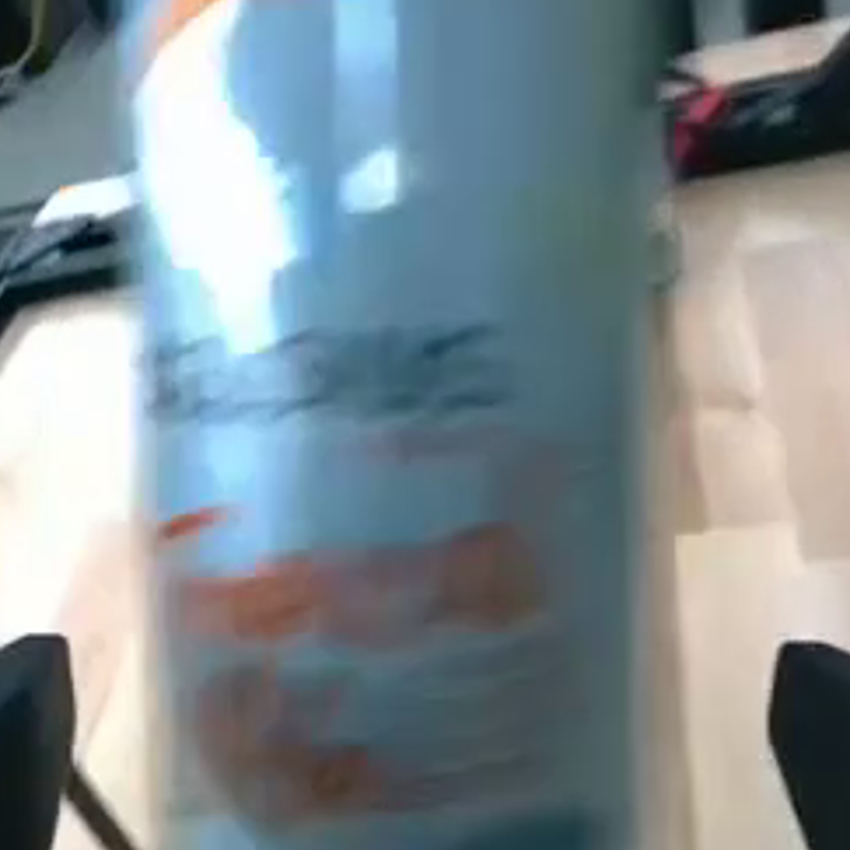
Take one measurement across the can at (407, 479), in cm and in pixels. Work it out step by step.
Physical span ≈ 4.8 cm
Endpoints: (145, 479), (638, 479)
Span in the image = 638 - 145 = 493 px
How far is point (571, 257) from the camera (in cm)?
9.9
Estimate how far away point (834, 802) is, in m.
0.095
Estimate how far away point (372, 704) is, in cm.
10.2
